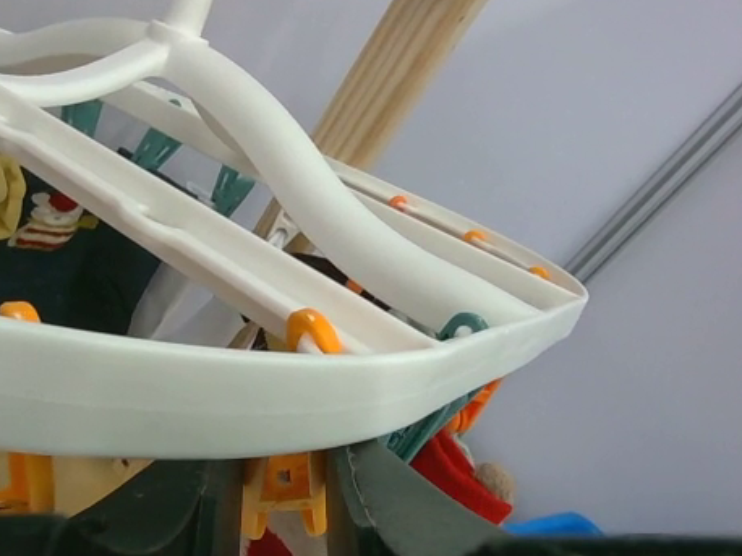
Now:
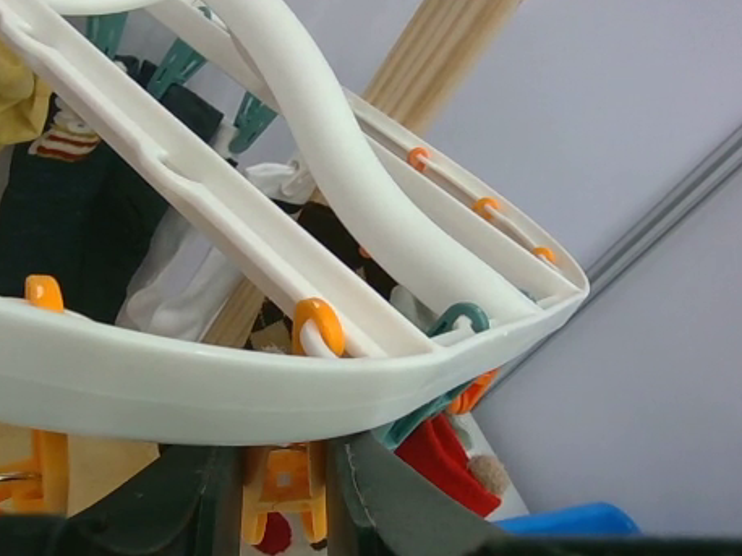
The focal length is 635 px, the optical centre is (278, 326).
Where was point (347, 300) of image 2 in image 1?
moved
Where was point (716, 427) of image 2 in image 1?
[673, 426]
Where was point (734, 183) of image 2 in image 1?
[677, 194]
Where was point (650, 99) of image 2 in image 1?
[593, 119]
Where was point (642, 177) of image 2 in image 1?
[591, 191]
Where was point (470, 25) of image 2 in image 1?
[409, 68]
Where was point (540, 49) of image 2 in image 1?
[485, 77]
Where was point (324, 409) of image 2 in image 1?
moved
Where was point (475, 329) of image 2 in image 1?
moved
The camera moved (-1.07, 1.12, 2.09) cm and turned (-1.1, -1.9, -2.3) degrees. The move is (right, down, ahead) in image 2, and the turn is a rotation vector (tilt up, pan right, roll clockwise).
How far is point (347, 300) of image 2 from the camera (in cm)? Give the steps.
Same point in image 1: it moved, so can't triangulate
Estimated depth ≈ 12.4 cm
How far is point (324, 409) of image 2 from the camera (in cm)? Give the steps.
Same point in image 1: it moved, so can't triangulate
Estimated depth ≈ 10.2 cm
